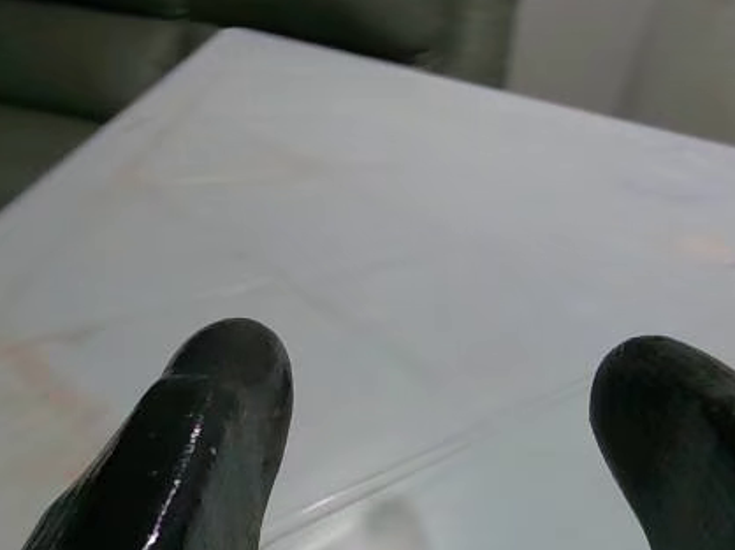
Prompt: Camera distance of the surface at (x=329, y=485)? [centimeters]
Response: 22.3 cm

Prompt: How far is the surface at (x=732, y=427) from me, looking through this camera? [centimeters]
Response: 7.1 cm

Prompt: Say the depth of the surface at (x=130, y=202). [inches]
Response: 14.8 in

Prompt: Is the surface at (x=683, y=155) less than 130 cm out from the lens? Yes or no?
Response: yes

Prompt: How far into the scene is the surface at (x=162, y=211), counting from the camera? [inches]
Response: 14.7 in

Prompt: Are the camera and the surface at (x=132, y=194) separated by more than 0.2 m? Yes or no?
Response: yes

